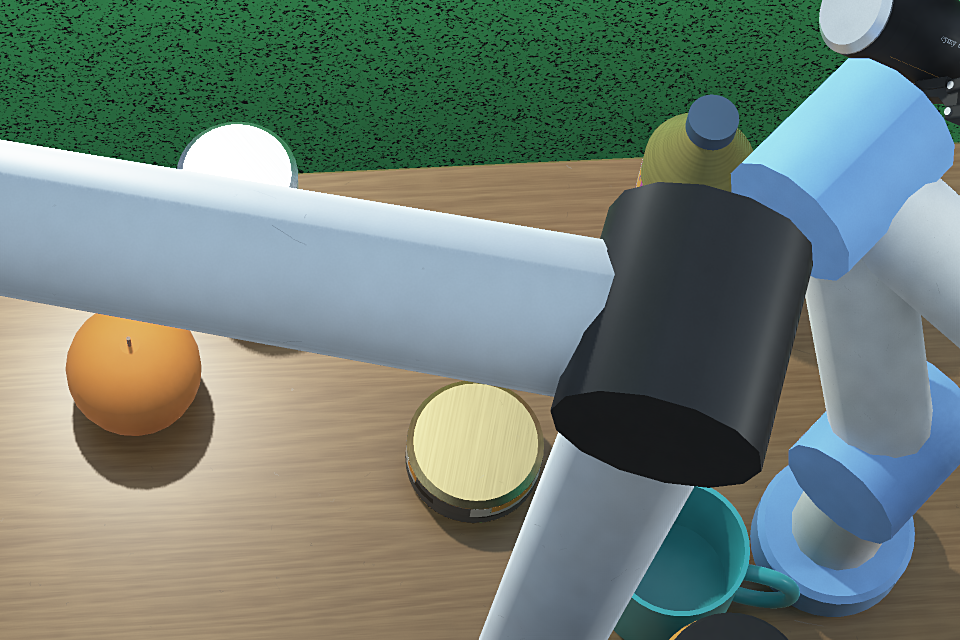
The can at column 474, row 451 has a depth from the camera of 1.5 m.
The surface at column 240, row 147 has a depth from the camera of 1.5 m.
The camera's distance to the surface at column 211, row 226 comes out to 0.9 m.
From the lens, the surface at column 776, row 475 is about 1.5 m away.
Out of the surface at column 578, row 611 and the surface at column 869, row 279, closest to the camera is the surface at column 578, row 611.
